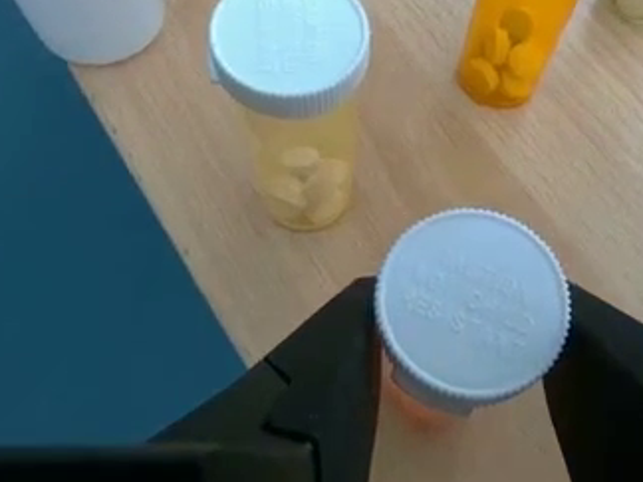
The breadth of the white-capped bottle is about 2.6 cm.
The white-capped bottle has a depth from the camera of 8.3 cm.
